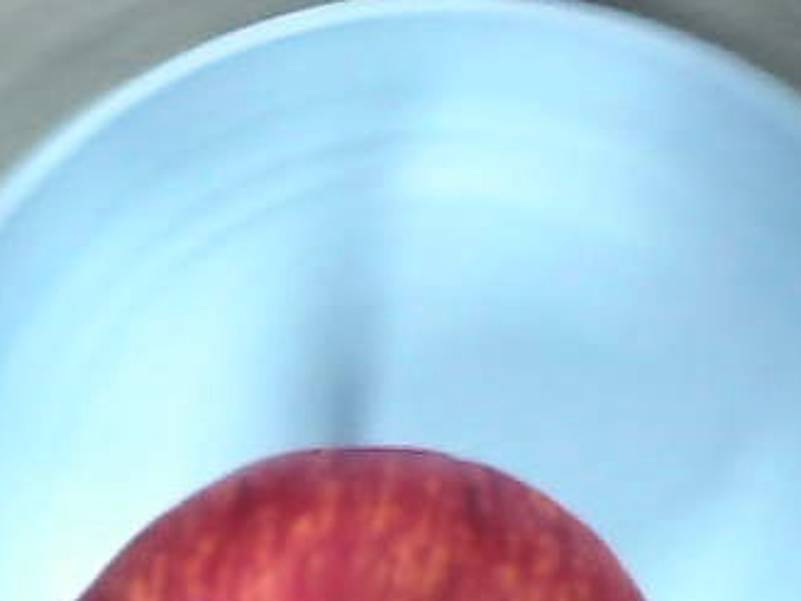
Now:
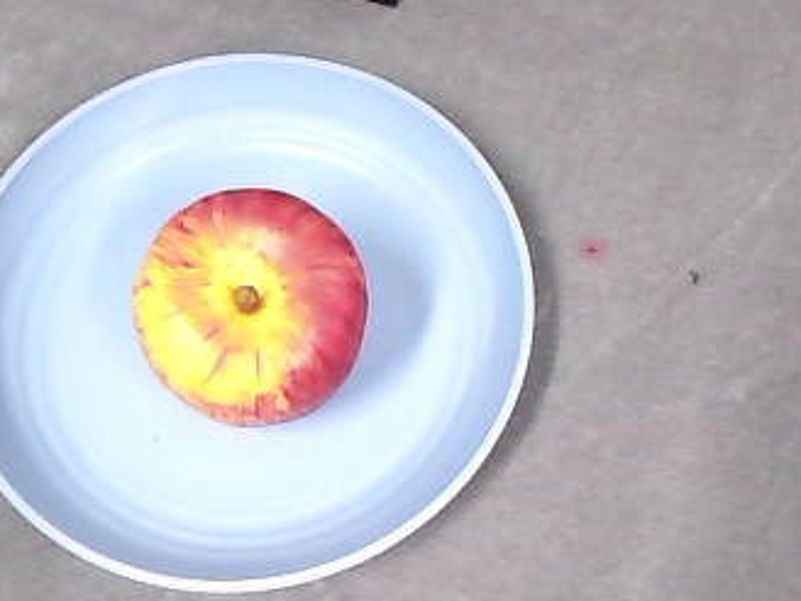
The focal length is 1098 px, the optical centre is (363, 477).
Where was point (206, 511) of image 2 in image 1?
out of view
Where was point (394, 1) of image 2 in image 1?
out of view
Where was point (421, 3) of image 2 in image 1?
out of view
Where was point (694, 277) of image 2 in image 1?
out of view
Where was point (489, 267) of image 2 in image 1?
out of view
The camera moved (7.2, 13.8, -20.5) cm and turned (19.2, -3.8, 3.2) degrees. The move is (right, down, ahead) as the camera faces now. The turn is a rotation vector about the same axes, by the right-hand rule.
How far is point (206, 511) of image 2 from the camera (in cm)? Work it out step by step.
Match in image 1: out of view, so can't triangulate
Estimated depth: about 37.8 cm
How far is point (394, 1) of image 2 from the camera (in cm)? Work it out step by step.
Match in image 1: out of view, so can't triangulate
Estimated depth: about 43.4 cm
